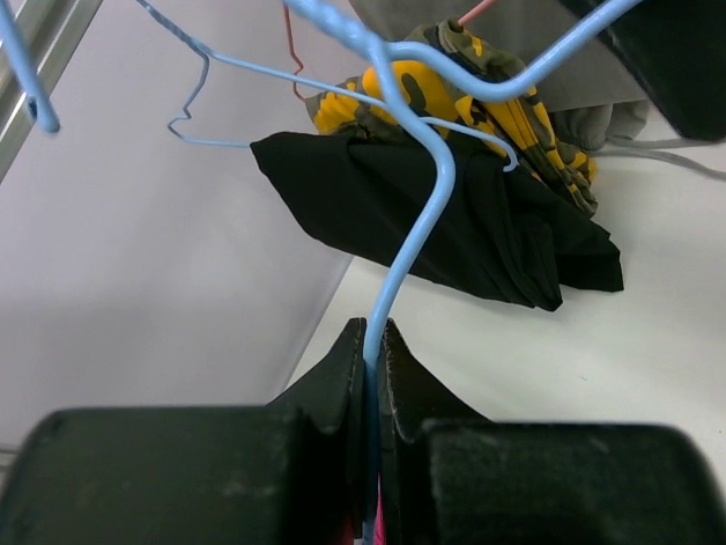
farther from camera: the spot at pixel (382, 196) than the spot at pixel (128, 225)? Yes or no?

No.

In this photo, does the spot at pixel (613, 296) lie less than 40 in from the point the shot was taken from? Yes or no?

Yes.

What's the camera's distance to the spot at pixel (632, 19)?

5.6 in, roughly.

